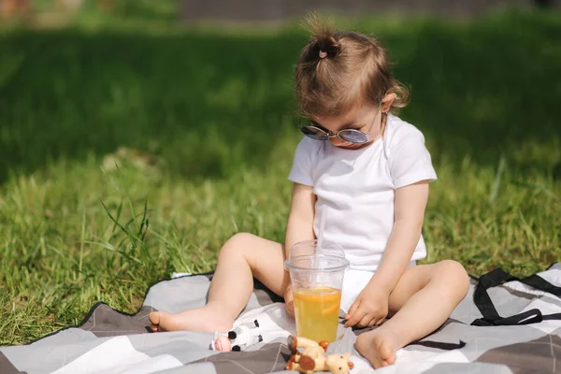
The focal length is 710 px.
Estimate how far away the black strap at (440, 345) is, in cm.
213.5
